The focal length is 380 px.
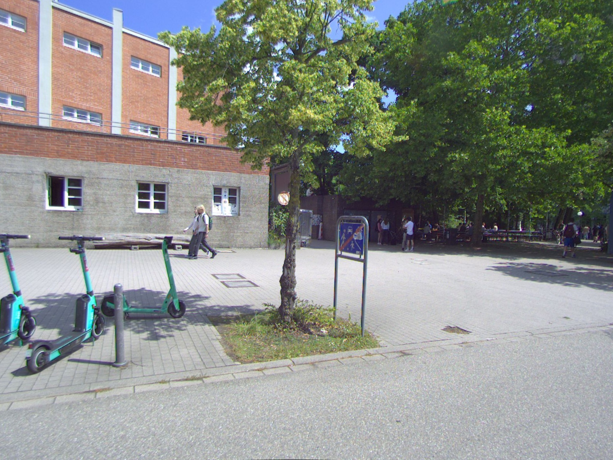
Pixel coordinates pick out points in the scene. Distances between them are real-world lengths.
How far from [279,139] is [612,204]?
648 inches

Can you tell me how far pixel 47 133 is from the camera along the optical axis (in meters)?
12.9

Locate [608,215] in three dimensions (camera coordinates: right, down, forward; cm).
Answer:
(1252, -59, 1619)

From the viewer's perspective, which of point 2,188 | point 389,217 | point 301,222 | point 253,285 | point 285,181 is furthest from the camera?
point 389,217

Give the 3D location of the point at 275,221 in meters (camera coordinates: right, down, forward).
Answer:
(-1.43, -0.35, 17.11)

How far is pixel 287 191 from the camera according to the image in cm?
527

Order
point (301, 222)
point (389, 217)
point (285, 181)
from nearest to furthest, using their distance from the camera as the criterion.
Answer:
point (285, 181) → point (301, 222) → point (389, 217)

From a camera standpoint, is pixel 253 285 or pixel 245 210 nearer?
pixel 253 285

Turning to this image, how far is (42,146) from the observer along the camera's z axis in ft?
42.2

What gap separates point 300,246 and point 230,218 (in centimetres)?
329

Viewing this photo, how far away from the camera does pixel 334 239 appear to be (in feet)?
18.1

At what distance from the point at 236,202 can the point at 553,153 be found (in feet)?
46.1

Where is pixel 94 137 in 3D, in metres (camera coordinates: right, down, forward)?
(-7.76, -3.25, 13.55)

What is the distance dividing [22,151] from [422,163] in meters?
16.9

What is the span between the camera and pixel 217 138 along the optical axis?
246 inches

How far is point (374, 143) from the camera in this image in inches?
212

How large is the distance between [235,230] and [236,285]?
847 centimetres

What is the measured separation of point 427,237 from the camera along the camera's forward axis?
29.1 meters

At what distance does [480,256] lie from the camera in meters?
15.7

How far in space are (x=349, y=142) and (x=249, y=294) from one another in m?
3.21

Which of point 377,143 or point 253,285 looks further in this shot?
point 253,285

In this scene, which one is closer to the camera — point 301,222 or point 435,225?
point 301,222

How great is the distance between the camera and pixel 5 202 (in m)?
12.5
